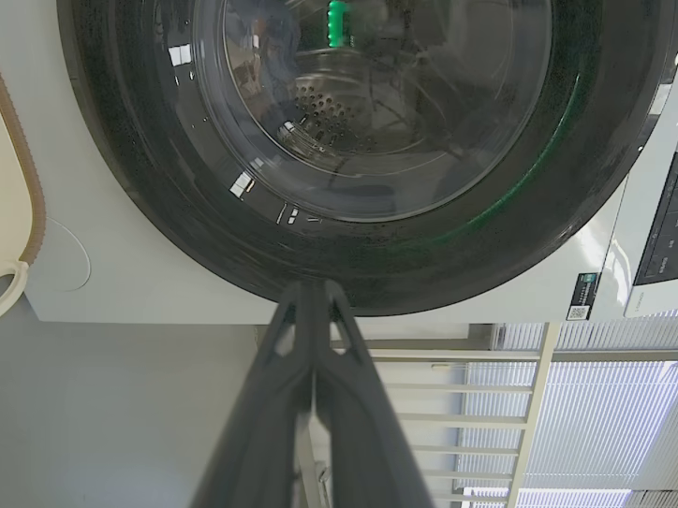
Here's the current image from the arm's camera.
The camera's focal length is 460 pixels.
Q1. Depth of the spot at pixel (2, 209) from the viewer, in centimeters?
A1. Estimated at 40.8 centimeters.

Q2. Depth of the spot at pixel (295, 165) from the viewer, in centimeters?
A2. Estimated at 43.4 centimeters.

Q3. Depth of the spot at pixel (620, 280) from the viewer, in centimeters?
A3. Estimated at 45.2 centimeters.

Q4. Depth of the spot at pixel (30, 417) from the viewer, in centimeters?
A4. Estimated at 58.7 centimeters.

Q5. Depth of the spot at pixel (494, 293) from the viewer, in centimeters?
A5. Estimated at 47.2 centimeters.

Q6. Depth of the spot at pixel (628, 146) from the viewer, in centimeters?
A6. Estimated at 33.7 centimeters.

